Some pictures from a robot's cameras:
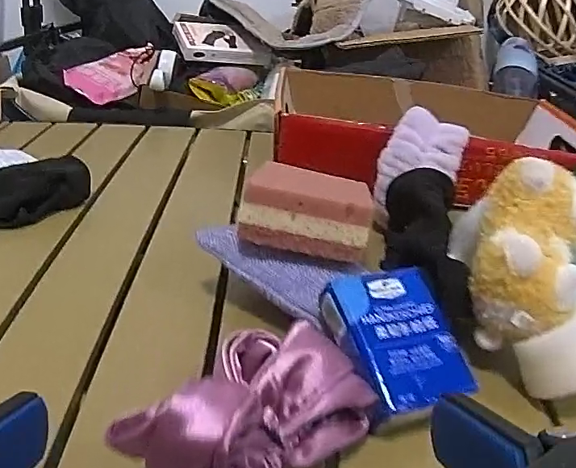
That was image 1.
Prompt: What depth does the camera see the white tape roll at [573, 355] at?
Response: Maybe 0.272m.

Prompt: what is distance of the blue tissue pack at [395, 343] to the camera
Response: Approximately 0.274m.

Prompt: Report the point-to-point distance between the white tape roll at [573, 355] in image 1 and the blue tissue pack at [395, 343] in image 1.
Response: Looks like 0.093m.

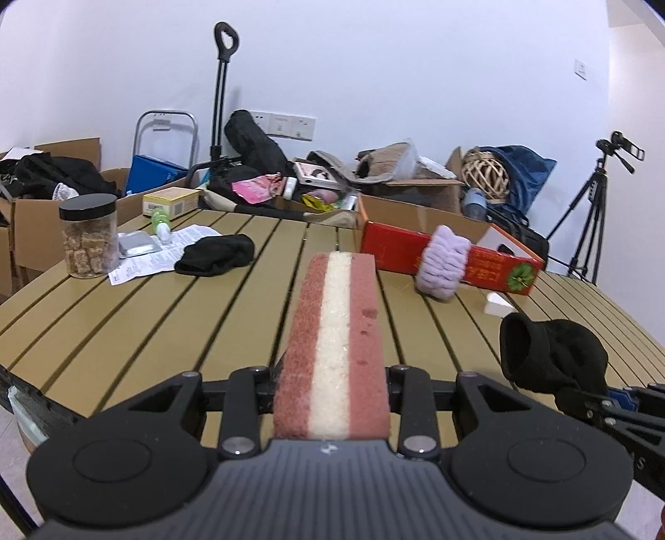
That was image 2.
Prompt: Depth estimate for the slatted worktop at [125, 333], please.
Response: Looks like 0.246m.

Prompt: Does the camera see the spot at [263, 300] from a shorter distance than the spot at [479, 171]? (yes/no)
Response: yes

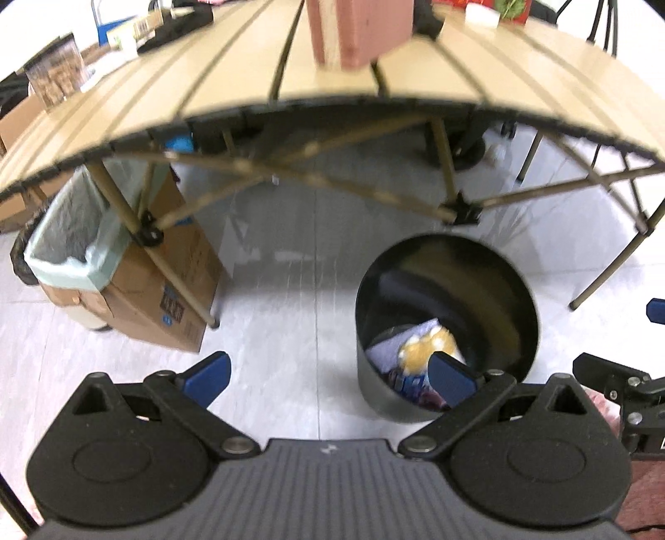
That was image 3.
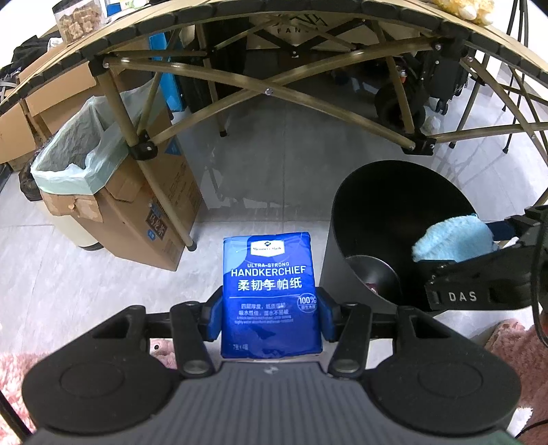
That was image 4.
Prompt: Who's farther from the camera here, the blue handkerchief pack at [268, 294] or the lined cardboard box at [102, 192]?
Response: My answer is the lined cardboard box.

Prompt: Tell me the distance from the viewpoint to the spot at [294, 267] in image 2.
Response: Somewhere near 0.438m.

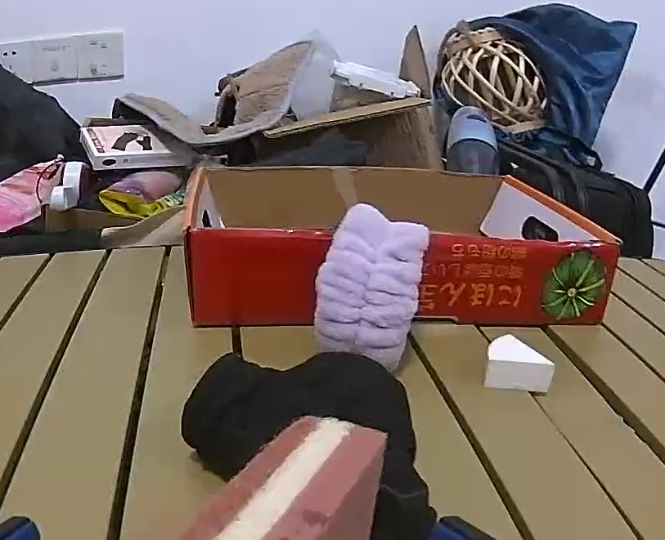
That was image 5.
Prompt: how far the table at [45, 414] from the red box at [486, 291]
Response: It's about 0.311m.

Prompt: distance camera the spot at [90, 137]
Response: It's 0.752m away.

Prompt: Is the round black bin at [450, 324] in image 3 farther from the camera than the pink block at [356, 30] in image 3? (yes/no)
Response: yes

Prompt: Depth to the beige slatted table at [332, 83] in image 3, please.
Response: 0.148m from the camera.

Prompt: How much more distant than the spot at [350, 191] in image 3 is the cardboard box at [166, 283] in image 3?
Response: by 0.164m

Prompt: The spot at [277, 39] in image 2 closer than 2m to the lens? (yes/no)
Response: yes

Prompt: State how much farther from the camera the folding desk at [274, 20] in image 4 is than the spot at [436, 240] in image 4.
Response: The folding desk at [274, 20] in image 4 is 0.292m farther back.

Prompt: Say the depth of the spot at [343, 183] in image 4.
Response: Approximately 0.306m.

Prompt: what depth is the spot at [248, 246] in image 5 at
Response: About 0.402m.

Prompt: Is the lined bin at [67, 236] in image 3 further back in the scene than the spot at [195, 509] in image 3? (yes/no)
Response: yes

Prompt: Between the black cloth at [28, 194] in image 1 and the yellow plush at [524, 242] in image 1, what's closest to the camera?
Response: The yellow plush is nearer the lens.

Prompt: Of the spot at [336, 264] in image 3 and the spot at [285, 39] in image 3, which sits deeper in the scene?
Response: The spot at [336, 264] in image 3, by depth.

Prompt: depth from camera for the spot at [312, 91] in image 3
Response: Estimated at 0.143m.

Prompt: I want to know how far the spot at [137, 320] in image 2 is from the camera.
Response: Around 0.267m.

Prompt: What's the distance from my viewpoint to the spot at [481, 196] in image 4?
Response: Somewhere near 0.616m.

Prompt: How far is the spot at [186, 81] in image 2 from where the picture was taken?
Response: Approximately 0.966m.

